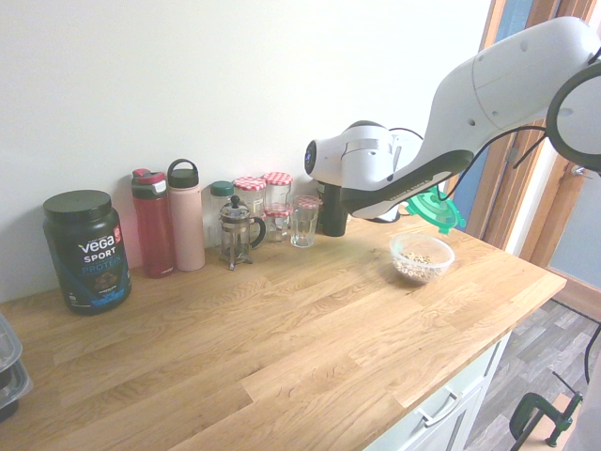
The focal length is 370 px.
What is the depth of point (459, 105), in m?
0.474
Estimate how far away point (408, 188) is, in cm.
57.5
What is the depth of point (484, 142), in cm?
49.9
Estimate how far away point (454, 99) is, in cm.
47.9
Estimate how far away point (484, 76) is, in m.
0.446
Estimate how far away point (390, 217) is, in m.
0.856
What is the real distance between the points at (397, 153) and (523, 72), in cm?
40.4
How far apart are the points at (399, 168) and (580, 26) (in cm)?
45.7
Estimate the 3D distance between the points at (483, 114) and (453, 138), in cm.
4.9
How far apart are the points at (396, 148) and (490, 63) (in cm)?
37.1
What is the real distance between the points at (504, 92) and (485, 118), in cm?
3.8
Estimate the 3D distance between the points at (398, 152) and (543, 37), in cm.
42.2
